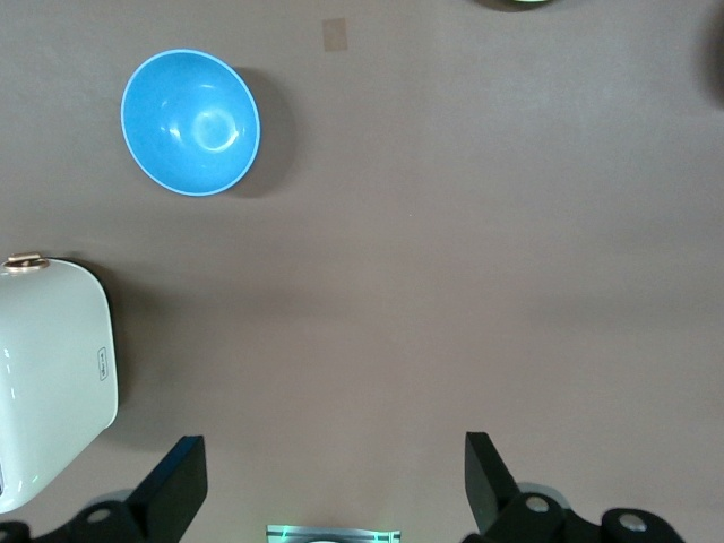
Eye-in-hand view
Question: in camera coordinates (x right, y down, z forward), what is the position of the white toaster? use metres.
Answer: (-0.308, 0.108, 0.437)

